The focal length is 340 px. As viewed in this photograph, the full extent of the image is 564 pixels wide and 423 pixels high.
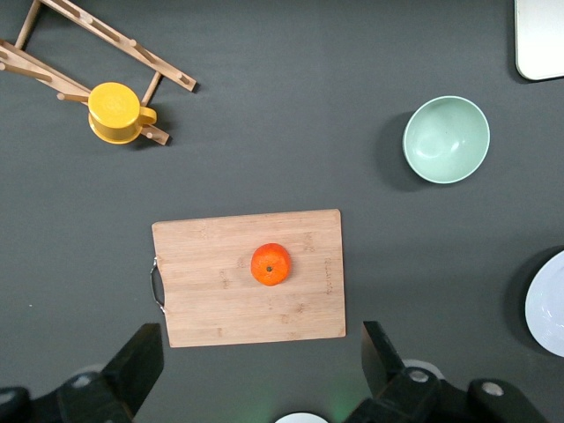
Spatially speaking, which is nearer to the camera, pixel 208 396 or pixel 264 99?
pixel 264 99

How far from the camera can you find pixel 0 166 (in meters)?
0.59

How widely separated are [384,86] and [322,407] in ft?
2.00

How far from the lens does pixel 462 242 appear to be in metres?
0.61

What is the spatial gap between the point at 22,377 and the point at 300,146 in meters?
0.69

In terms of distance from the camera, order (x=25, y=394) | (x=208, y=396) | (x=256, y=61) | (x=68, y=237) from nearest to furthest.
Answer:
(x=25, y=394), (x=256, y=61), (x=68, y=237), (x=208, y=396)

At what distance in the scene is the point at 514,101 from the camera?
0.57 metres

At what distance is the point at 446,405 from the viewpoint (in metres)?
0.10

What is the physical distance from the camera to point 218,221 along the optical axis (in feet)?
1.96

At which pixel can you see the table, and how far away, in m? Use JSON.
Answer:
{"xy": [262, 347], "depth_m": 0.649}

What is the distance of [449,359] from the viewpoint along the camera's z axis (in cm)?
65.1

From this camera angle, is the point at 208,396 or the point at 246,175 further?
the point at 208,396

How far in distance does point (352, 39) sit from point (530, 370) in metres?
0.70

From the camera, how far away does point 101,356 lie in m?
0.65

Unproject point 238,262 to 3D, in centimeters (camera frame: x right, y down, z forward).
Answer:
(-8.2, 8.3, 60.8)

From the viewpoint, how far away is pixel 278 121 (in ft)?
1.90

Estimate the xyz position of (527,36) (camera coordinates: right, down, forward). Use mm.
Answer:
(393, -289, 549)

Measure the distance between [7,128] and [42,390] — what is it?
0.50 m
